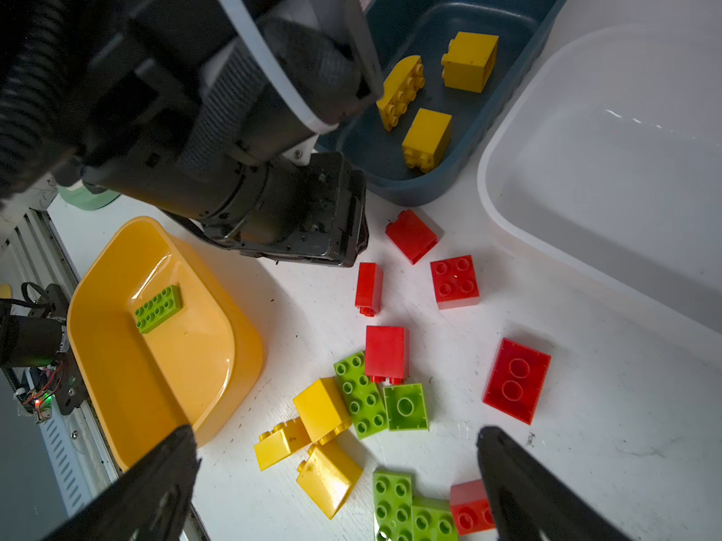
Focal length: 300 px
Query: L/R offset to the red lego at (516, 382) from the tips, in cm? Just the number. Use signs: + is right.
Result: +13.6
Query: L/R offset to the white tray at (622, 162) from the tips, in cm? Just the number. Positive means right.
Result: +23.6
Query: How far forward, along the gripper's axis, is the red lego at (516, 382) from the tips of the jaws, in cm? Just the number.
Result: 10.3
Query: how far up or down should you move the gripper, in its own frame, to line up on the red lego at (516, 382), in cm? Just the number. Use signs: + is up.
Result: -8.1
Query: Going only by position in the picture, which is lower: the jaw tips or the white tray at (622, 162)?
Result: the jaw tips
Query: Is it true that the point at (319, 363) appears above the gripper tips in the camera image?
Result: yes
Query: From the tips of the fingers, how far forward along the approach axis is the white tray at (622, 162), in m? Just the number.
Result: 0.196
